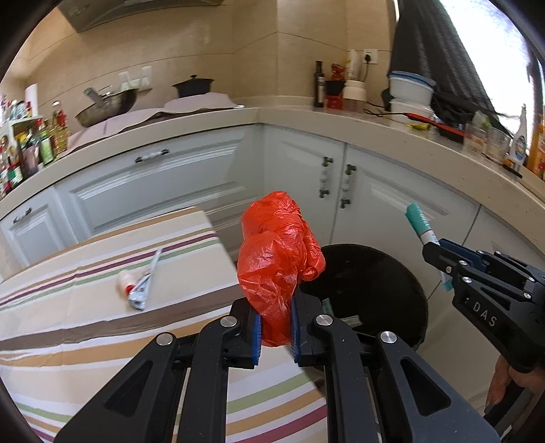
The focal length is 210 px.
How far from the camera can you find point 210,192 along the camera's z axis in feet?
2.49

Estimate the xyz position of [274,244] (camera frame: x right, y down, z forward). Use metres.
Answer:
(0.000, 0.007, 0.099)

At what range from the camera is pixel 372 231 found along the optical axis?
0.48 metres

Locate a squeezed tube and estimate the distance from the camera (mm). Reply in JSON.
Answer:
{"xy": [143, 283], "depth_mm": 240}

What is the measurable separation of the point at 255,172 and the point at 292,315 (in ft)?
2.59

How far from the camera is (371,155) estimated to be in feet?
1.34

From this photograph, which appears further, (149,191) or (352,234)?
(149,191)

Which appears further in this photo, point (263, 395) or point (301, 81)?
point (301, 81)

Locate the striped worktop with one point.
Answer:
(85, 327)

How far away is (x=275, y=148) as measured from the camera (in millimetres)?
711

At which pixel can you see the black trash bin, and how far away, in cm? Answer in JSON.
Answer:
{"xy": [375, 273], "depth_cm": 41.6}

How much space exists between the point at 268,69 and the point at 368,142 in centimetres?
66.4

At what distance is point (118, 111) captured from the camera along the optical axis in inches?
21.62

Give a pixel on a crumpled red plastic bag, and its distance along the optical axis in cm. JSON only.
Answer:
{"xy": [278, 259], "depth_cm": 9.7}

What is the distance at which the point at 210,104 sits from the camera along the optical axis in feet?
2.07

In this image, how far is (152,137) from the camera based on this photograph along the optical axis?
52.2cm

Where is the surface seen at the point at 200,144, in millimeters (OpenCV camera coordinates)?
(-257, -287, 639)

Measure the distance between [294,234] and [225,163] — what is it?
69.3 centimetres

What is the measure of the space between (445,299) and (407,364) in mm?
448

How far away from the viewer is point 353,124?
0.39 metres

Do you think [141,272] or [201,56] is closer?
[141,272]
